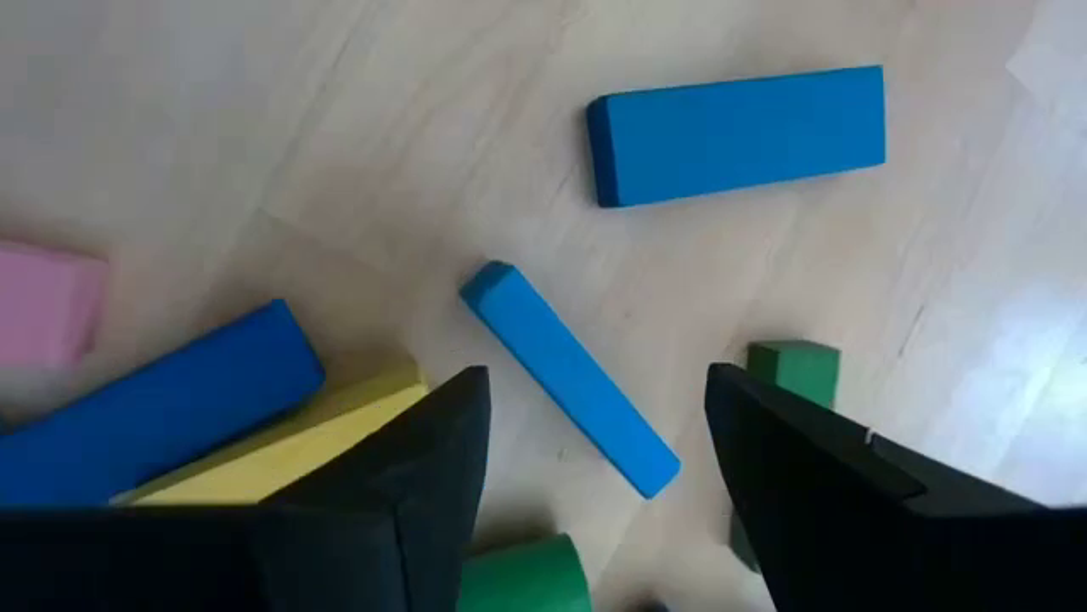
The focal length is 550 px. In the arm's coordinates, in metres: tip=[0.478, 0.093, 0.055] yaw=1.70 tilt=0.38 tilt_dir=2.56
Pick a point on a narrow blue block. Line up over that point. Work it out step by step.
Narrow blue block: at (503, 300)
Where the gripper would land: (545, 366)
Gap right in the image ≈ -0.012 m
Gap up in the image ≈ 0.018 m
Image right, in the arm's axes = (cos(yaw), sin(yaw)) = (cos(1.70), sin(1.70)) = (-0.129, 0.992)
Image up, in the arm's axes = (-sin(yaw), cos(yaw)) = (-0.992, -0.129)
Move = gap right × image right + gap up × image up = -0.012 × (-0.129, 0.992) + 0.018 × (-0.992, -0.129) = (-0.016, -0.014) m
Goal = tip + move = (0.478, 0.093) + (-0.016, -0.014) = (0.462, 0.079) m
Length of the move = √((-0.016)² + (-0.014)²) = 0.021 m
Already lined up (within 0.02 m)? 0.021 ≥ 0.02, so no
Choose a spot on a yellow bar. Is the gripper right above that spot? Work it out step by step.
Yellow bar: at (247, 470)
Where the gripper would land: (545, 366)
Gap right in the image ≈ -0.072 m
Gap up in the image ≈ -0.021 m
Image right, in the arm's axes = (cos(yaw), sin(yaw)) = (cos(1.70), sin(1.70)) = (-0.129, 0.992)
Image up, in the arm's axes = (-sin(yaw), cos(yaw)) = (-0.992, -0.129)
Move = gap right × image right + gap up × image up = -0.072 × (-0.129, 0.992) + (-0.021) × (-0.992, -0.129) = (0.030, -0.069) m
Goal = tip + move = (0.478, 0.093) + (0.030, -0.069) = (0.508, 0.024) m
Length of the move = √(0.030² + (-0.069)²) = 0.075 m
Lined up (within 0.02 m)? 0.075 ≥ 0.02, so no
